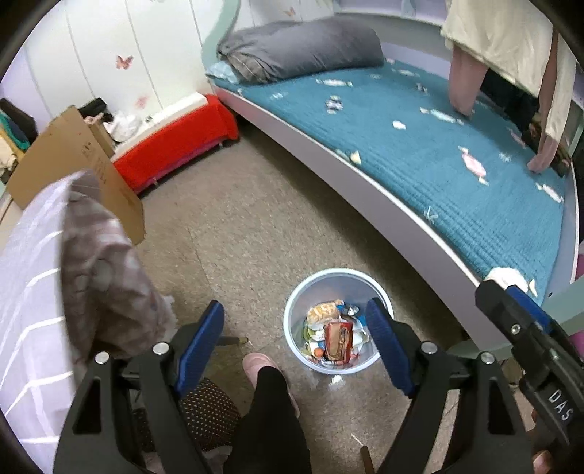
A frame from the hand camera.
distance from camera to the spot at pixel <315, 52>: 81 cm
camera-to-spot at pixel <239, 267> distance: 87 cm
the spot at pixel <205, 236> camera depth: 98 cm
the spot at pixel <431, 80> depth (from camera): 84 cm
